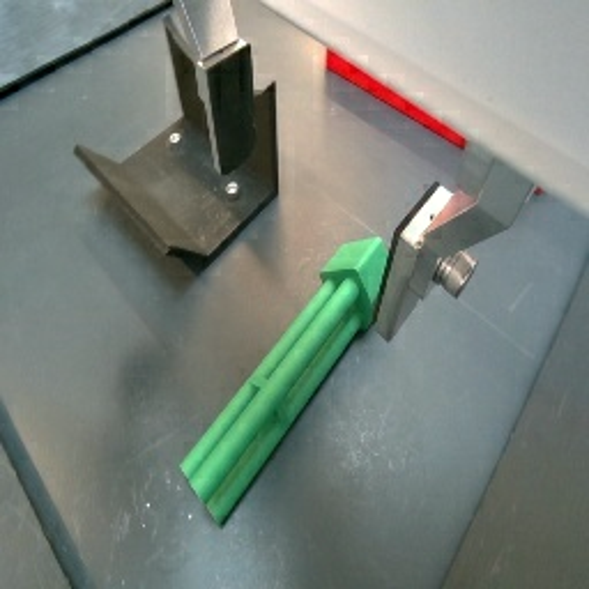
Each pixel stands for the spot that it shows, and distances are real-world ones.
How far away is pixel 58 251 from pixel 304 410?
212mm

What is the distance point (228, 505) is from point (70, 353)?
13.6 cm

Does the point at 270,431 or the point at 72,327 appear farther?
the point at 72,327

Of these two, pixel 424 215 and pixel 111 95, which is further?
pixel 111 95

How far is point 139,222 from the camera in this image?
240 mm

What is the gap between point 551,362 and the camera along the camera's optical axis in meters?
0.217

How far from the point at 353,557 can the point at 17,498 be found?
0.175m

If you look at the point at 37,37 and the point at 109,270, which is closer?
the point at 109,270

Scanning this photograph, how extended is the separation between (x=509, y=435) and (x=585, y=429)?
3.8cm

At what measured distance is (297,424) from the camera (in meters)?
0.213

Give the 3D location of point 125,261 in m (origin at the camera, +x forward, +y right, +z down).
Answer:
(0.272, -0.123, -0.019)

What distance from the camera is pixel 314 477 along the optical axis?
0.200 meters

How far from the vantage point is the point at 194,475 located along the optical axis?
17.4cm

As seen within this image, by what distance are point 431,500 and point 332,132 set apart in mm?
248

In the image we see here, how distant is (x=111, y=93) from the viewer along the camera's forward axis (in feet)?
1.223

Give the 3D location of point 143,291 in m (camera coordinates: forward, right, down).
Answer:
(0.259, -0.104, -0.002)

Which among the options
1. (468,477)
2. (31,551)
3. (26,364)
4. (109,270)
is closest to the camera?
(31,551)

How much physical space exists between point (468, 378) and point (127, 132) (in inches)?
13.06

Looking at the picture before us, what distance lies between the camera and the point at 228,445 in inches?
6.97

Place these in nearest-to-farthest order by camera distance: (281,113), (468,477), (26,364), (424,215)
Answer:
(424,215), (468,477), (26,364), (281,113)

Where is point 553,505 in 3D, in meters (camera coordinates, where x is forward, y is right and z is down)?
(0.163, 0.121, 0.072)

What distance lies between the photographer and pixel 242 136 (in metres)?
0.164

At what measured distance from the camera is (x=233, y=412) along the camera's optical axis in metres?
0.199
